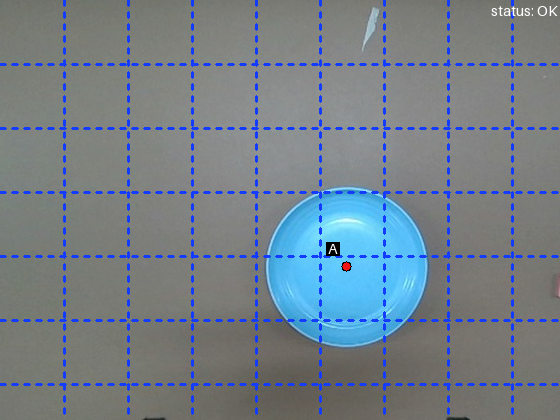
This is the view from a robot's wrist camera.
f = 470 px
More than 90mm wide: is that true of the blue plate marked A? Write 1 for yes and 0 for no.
1
